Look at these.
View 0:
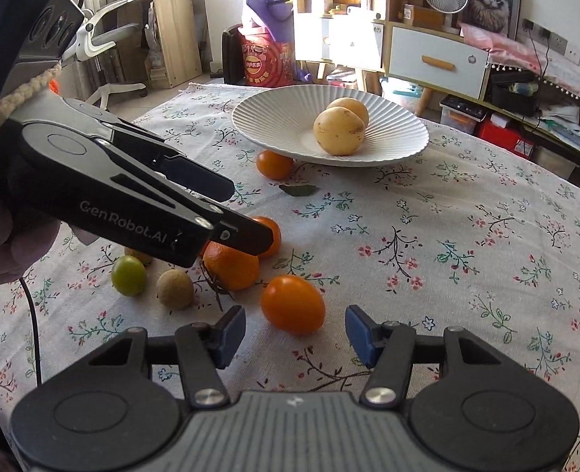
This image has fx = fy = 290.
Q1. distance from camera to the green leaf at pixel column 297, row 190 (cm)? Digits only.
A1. 26.9

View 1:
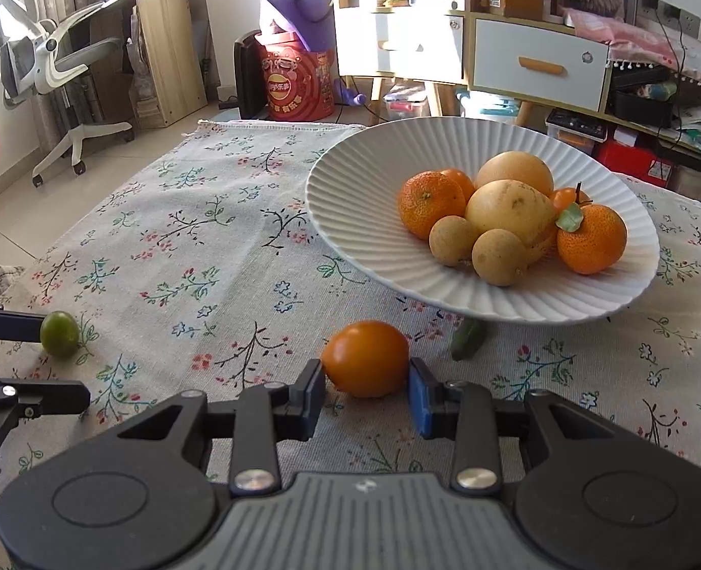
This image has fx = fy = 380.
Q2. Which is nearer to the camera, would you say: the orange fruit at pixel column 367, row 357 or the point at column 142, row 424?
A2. point at column 142, row 424

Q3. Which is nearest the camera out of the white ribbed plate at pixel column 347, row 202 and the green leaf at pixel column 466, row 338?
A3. green leaf

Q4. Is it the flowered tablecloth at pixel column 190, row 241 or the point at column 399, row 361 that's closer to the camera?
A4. point at column 399, row 361

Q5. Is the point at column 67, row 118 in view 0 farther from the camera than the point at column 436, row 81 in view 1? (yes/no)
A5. No.

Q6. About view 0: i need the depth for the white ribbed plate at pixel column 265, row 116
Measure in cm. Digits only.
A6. 31.7

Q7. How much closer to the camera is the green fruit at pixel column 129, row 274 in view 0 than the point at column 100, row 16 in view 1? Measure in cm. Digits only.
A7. 103.2

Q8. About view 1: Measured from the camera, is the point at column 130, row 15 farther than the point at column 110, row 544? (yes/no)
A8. Yes.

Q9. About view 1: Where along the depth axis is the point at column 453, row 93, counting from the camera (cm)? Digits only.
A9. 107.0

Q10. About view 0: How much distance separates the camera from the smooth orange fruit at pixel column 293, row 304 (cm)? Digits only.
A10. 15.6

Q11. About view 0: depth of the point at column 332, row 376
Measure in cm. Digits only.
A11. 14.8

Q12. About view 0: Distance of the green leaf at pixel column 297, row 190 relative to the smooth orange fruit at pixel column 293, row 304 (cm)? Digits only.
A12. 13.9

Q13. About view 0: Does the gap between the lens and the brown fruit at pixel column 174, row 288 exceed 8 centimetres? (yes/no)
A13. Yes.

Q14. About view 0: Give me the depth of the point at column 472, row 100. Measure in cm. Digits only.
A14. 84.1

